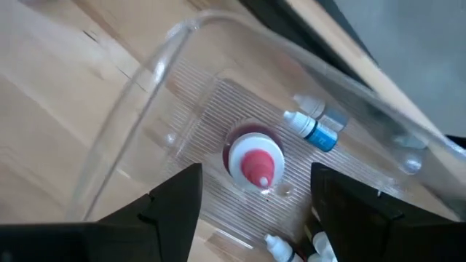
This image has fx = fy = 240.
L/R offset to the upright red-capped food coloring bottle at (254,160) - left 0.2 cm
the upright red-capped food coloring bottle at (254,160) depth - 10.5 cm
